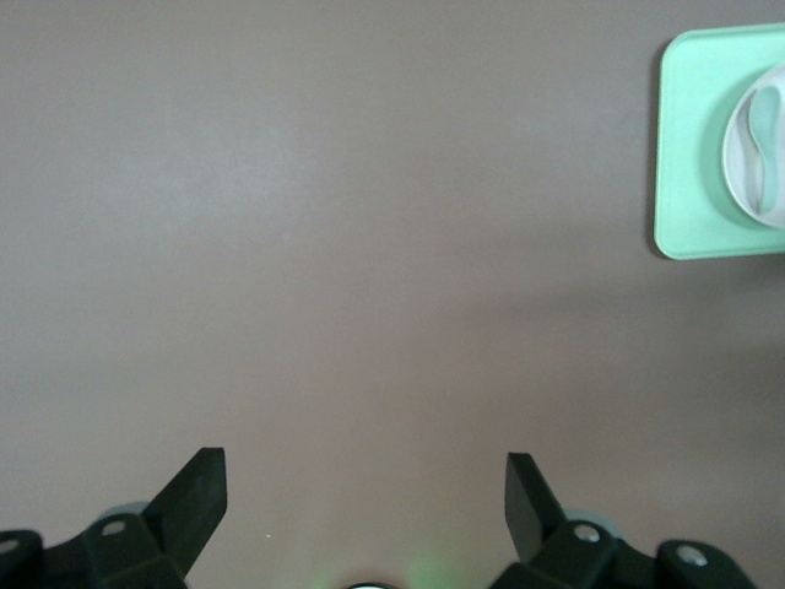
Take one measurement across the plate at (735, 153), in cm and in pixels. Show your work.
Real size: about 15.6 cm
Edges: (753, 82), (753, 217)
Apparent size = 217 - 82 = 135 px
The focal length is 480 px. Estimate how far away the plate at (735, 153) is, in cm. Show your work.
Depth = focal length * real size / apparent size = 480 * 15.6 / 135 = 55.5 cm
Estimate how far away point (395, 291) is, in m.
0.62
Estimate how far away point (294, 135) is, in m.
0.58
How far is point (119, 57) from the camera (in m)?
0.56
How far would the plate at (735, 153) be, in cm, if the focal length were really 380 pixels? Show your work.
Depth = focal length * real size / apparent size = 380 * 15.6 / 135 = 43.9 cm
